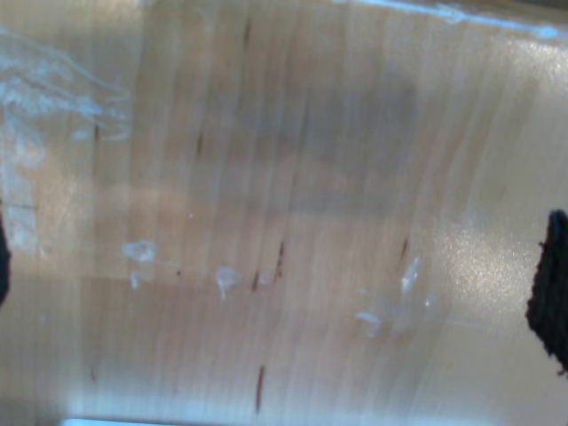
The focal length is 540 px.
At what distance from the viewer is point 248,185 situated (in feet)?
0.380

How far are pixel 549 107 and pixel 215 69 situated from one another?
6.8 centimetres

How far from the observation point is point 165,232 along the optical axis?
120mm

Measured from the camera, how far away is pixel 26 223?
118 millimetres

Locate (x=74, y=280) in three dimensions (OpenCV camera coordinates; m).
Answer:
(-0.050, 0.016, 0.125)

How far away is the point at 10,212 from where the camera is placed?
0.383 ft

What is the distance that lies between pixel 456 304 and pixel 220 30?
84 millimetres

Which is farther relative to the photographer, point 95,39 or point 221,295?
point 221,295

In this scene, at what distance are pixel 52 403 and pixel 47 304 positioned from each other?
0.103ft

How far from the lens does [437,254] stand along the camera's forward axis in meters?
0.125

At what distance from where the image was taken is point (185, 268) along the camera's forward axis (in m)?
0.125

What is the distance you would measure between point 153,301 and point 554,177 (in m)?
0.094

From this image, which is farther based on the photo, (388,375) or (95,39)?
(388,375)

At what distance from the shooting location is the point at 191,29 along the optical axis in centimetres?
10.1

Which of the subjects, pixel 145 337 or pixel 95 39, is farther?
pixel 145 337

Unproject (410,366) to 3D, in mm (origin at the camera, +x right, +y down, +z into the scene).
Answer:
(31, 40, 140)

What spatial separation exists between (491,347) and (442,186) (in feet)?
0.159

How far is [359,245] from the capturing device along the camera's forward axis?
12.4 cm

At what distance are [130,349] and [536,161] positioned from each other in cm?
10.4

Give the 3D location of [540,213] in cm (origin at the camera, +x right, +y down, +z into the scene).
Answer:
(5.6, 0.1, 12.2)

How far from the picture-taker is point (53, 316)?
129 millimetres
